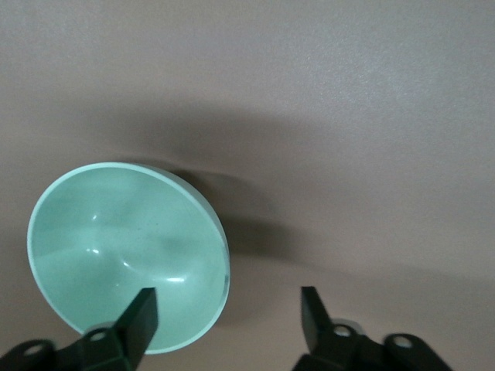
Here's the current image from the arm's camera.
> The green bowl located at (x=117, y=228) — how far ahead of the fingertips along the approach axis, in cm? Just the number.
7.2
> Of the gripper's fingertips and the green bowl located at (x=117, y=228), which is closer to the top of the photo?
the green bowl located at (x=117, y=228)
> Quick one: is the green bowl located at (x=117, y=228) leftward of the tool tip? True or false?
true
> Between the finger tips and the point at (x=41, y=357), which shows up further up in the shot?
the finger tips
